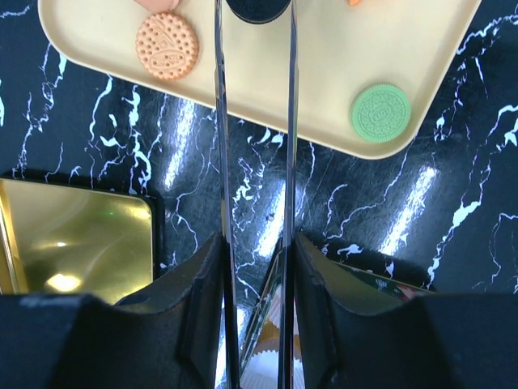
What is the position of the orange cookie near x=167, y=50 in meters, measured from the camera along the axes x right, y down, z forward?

(-0.072, -0.113, 0.241)

